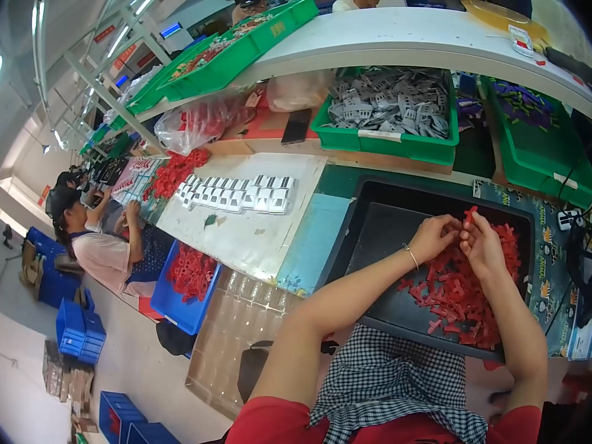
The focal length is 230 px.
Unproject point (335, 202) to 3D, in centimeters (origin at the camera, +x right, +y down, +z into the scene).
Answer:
(10.5, -5.1, 60.8)

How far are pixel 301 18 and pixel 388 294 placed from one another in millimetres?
803

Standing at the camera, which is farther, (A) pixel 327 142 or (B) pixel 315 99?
(B) pixel 315 99

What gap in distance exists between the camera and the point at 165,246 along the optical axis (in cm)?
112.5

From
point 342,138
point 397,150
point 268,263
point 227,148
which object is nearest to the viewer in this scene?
point 397,150

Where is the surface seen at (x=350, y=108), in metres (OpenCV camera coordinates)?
(0.138, -0.283, 0.513)

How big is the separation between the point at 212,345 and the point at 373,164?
876 mm

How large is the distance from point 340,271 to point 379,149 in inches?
12.01

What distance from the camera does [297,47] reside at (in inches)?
15.61

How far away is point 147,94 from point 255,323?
1.02 meters

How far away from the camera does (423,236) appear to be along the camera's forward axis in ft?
1.24

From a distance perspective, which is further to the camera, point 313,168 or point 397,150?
point 313,168

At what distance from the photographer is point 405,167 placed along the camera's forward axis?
578 millimetres

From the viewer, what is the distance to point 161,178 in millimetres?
981

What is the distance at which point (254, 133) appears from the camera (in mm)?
765

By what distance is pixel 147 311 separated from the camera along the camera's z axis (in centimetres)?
107.0

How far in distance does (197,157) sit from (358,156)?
71.2 centimetres

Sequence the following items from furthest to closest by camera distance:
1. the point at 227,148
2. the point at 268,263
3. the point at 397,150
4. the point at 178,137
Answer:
1. the point at 227,148
2. the point at 178,137
3. the point at 268,263
4. the point at 397,150

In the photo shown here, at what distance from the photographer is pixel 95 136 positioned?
55.95 inches

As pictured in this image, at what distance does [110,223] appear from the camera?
1.47 m

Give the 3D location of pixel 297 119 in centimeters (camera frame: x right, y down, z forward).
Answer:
(0.9, -33.6, 70.1)

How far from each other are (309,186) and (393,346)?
50.4 centimetres

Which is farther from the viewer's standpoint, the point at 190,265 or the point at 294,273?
the point at 190,265
